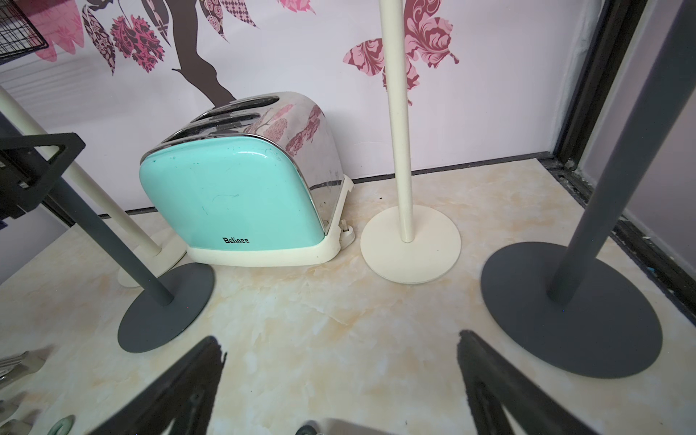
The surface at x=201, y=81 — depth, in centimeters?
46.3 centimeters
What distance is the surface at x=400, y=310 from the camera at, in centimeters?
28.8 centimeters
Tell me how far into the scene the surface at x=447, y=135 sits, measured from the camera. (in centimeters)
46.8 centimeters
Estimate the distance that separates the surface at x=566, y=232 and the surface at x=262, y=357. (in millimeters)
402 millimeters
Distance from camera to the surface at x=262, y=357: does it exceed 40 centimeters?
no
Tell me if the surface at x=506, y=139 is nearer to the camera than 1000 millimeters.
yes
